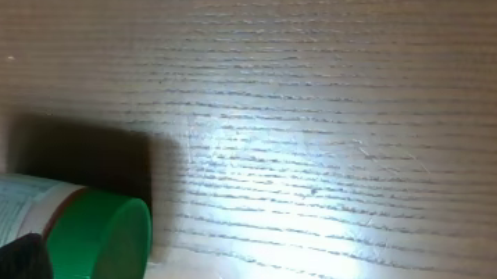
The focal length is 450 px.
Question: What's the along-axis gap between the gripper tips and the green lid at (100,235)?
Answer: ~7.3 cm

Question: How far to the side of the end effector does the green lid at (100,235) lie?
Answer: left 7.0 cm

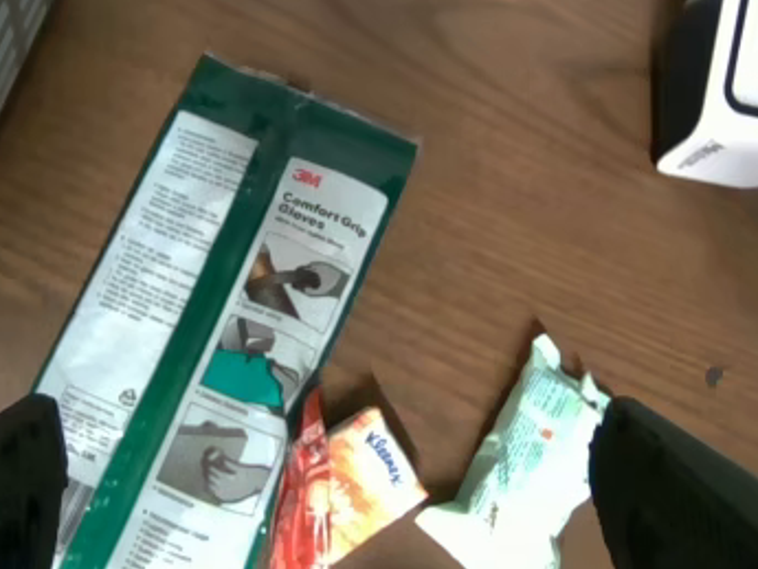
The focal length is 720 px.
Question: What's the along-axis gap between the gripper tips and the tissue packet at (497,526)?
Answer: ~17.7 cm

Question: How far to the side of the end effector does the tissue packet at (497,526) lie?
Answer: right 8.9 cm

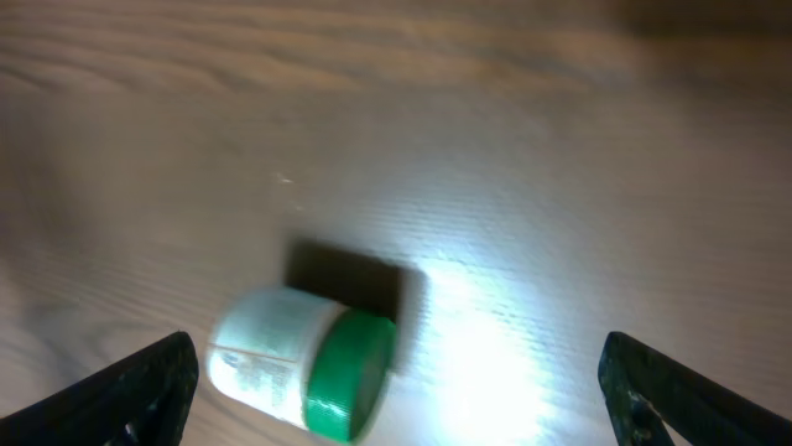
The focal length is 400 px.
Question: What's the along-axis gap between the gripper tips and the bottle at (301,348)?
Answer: ~8.2 cm

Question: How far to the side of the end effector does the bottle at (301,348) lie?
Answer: left 4.5 cm

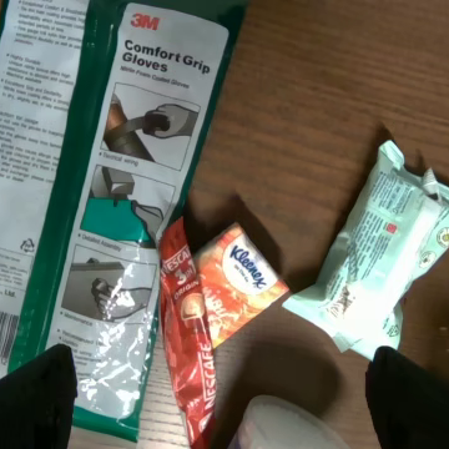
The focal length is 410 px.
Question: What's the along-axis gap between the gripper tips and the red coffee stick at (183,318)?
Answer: ~11.4 cm

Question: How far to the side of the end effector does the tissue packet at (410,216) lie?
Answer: right 11.8 cm

